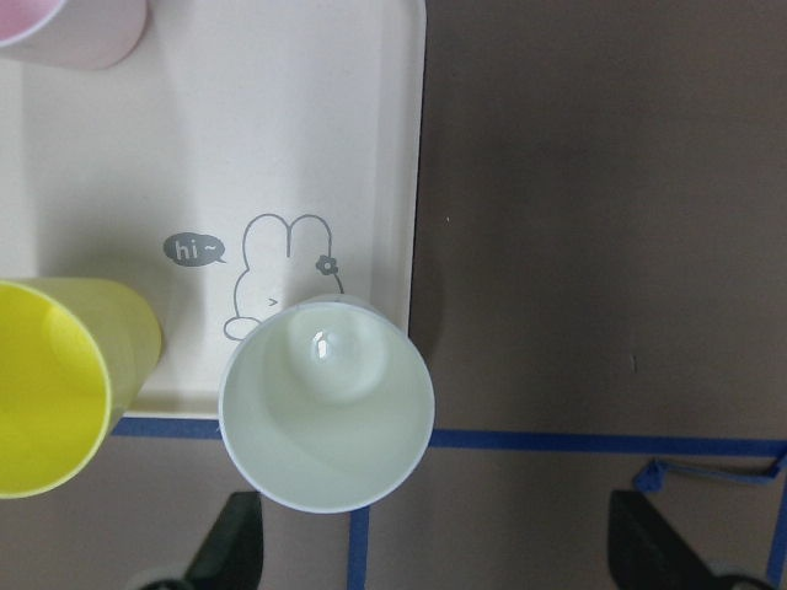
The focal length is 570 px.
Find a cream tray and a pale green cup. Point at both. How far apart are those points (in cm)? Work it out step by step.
Cream tray: pixel (308, 146), depth: about 24.0 cm
Pale green cup: pixel (326, 412), depth: about 24.1 cm
Difference across the image: about 11.2 cm
Depth difference = 24.1 - 24.0 = 0.1 cm
Distance = sqrt(difference across the image^2 + depth difference^2) = sqrt(11.2^2 + 0.1^2) = 11.2 cm
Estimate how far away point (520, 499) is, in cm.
27.9
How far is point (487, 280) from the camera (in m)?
0.258
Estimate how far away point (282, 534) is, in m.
0.271
